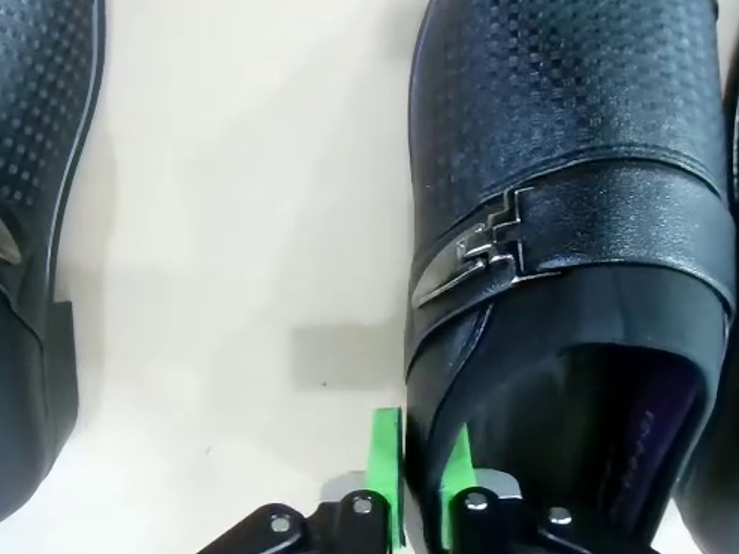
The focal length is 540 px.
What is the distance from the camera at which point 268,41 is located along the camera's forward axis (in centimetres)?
16.8

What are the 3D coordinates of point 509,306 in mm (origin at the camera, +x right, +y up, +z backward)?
(29, -6, -109)

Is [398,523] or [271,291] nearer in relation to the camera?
[398,523]

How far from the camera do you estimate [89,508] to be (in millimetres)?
226

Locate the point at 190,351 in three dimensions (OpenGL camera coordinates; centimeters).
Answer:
(-6.9, -2.8, -20.1)

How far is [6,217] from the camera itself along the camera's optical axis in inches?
5.19

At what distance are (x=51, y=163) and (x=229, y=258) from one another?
72 millimetres

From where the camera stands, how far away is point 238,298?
0.20m

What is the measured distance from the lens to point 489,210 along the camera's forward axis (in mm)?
119

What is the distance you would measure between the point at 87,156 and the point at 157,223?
38mm

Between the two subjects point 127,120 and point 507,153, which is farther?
point 127,120

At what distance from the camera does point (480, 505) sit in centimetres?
10.4

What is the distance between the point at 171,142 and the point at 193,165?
0.01 meters

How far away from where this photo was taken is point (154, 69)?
170 mm

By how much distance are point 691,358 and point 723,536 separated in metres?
0.13

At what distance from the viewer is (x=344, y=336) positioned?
0.20 m

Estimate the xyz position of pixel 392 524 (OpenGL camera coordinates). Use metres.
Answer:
(0.004, -0.053, -0.107)

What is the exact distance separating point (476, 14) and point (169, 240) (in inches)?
5.05

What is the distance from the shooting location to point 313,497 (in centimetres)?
22.0

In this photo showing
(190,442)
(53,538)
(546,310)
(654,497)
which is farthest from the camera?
(53,538)

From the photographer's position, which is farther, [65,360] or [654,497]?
[65,360]

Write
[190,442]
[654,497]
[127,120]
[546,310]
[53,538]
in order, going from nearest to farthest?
[546,310], [654,497], [127,120], [190,442], [53,538]

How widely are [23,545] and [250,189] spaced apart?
9.69 inches
